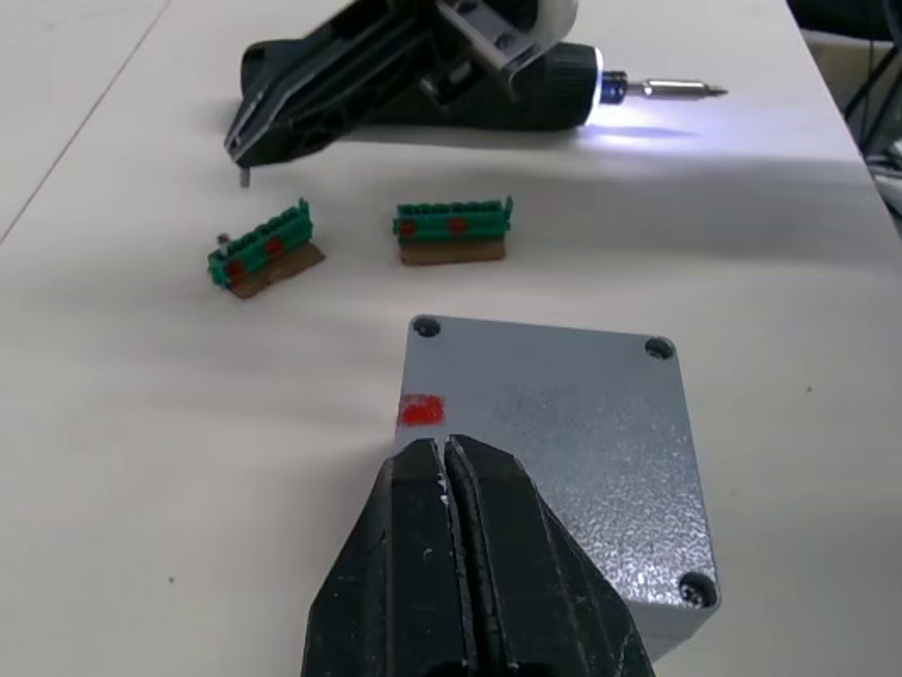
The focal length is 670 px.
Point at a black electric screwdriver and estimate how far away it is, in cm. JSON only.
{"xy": [558, 89], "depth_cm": 27.8}
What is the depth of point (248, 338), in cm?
23.9
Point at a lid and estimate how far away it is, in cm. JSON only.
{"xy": [565, 448], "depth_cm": 14.7}
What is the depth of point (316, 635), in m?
0.06
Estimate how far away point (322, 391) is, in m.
0.22
